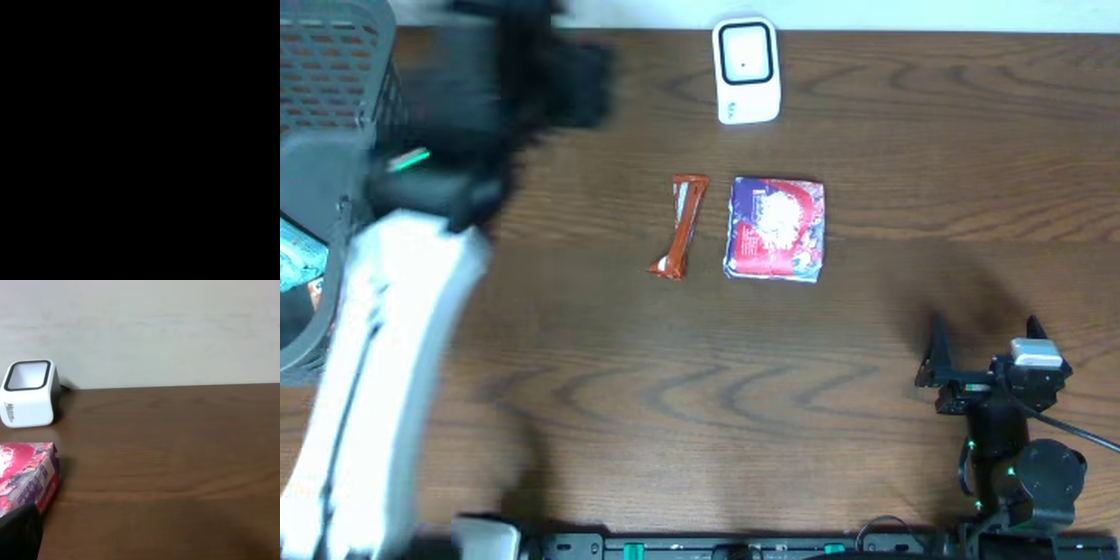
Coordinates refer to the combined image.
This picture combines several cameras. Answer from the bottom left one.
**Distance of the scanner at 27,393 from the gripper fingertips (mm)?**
435

